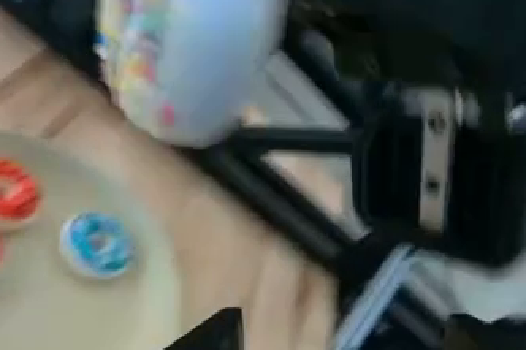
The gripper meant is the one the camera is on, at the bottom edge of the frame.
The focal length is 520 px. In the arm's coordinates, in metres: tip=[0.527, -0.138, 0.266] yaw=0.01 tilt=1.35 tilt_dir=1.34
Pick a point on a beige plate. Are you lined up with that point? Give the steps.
Beige plate: at (32, 349)
Where the gripper would land if lowered vertically: below the image
Error right in the image ≈ -0.007 m
Error up in the image ≈ 0.119 m
Image right, in the arm's axes = (cos(yaw), sin(yaw)) = (cos(0.01), sin(0.01)) = (1.000, 0.010)
Image up, in the arm's axes = (-sin(yaw), cos(yaw)) = (-0.010, 1.000)
Move = error right * image right + error up * image up = -0.007 * (1.000, 0.010) + 0.119 * (-0.010, 1.000) = (-0.008, 0.119) m
New position = tip + move = (0.527, -0.138) + (-0.008, 0.119) = (0.519, -0.019) m
Length of the move = sqrt((-0.008)^2 + 0.119^2) = 0.119 m
Lined up (within 0.02 m)? 0.119 >= 0.02, so no
